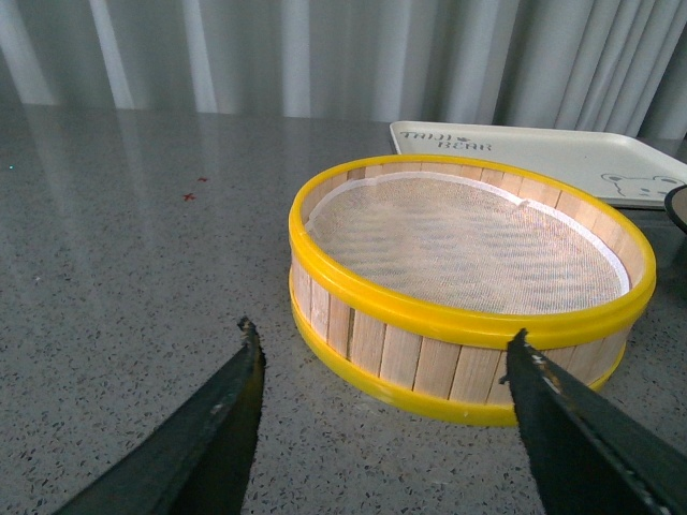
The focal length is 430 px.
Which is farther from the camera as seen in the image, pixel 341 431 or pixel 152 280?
pixel 152 280

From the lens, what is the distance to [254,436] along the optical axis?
0.093 metres

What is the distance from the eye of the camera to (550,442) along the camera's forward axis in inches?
3.21

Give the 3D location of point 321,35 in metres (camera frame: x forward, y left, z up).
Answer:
(0.647, 0.033, 0.346)

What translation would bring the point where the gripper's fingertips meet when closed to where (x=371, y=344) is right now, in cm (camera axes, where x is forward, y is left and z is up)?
(10.5, -0.5, -1.8)

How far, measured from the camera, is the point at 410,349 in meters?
0.197

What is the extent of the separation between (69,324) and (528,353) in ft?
0.878

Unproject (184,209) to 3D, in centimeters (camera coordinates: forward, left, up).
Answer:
(40.2, 15.0, 5.1)

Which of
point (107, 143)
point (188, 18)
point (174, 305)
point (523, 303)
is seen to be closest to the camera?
point (523, 303)

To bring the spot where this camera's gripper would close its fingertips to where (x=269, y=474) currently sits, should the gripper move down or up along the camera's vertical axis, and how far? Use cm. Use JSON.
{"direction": "down", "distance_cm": 7.0}

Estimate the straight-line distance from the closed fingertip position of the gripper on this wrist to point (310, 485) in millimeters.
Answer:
110

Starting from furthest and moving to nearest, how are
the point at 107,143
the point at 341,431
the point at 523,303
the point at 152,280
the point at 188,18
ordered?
the point at 188,18 → the point at 107,143 → the point at 152,280 → the point at 523,303 → the point at 341,431

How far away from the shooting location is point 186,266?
1.047ft

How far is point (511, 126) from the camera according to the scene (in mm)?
736

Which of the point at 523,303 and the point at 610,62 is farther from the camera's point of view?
the point at 610,62

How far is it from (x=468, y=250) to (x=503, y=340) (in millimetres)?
130

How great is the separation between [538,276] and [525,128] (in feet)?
1.616

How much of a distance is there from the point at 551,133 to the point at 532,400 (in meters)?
0.703

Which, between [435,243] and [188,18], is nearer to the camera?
[435,243]

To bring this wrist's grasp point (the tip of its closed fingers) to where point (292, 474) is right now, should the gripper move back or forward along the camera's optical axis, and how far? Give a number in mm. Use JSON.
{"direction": "forward", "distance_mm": 83}

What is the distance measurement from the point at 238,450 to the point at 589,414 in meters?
0.064

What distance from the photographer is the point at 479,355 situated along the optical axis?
0.189 m

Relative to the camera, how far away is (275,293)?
296 millimetres

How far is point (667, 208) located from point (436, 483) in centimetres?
30.4

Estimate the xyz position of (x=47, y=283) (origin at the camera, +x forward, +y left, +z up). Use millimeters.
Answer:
(294, 204, -14)

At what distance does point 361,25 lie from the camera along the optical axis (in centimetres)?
65.0

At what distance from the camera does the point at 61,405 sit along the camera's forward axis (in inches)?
8.25
